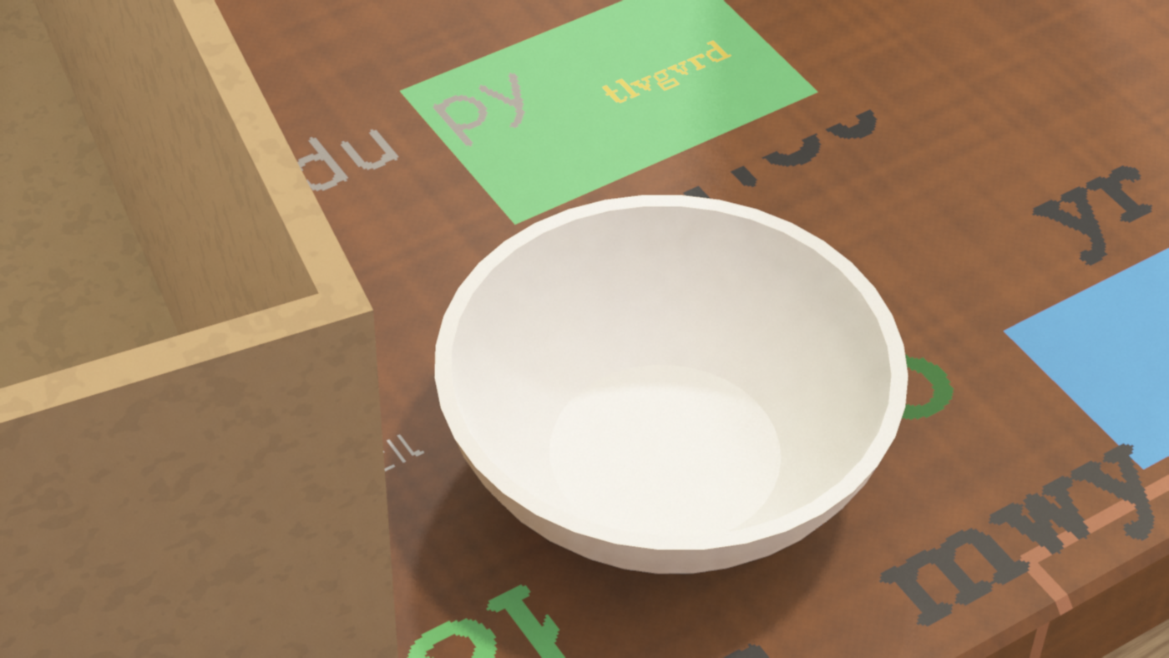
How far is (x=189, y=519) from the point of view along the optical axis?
0.344 m

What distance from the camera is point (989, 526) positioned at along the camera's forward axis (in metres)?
0.457

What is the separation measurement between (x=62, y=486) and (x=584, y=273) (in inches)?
6.52

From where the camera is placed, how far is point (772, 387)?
471 millimetres

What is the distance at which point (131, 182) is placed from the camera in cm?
48.2

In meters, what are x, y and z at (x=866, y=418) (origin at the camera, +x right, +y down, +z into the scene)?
(0.052, 0.017, 0.448)

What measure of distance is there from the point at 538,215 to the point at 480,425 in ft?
0.247

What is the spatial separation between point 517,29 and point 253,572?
0.728ft

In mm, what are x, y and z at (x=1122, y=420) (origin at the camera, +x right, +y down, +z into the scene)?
(106, 18, 475)

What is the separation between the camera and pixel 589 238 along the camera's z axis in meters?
0.471

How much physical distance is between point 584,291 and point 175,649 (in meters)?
0.138

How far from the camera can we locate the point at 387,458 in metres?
0.466

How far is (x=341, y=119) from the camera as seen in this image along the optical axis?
0.530 metres

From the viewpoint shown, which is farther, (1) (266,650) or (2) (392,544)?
(2) (392,544)

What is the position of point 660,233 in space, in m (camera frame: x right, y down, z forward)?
(0.015, -0.019, 0.474)

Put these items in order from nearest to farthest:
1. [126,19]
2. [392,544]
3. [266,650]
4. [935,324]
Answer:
1. [266,650]
2. [126,19]
3. [392,544]
4. [935,324]

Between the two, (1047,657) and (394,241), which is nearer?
(1047,657)

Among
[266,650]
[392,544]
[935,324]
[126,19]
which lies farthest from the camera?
[935,324]

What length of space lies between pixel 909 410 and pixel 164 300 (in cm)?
15.2

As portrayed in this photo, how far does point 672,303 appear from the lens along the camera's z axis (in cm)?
47.8

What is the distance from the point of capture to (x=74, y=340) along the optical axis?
0.481 metres

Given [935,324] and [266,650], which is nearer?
[266,650]
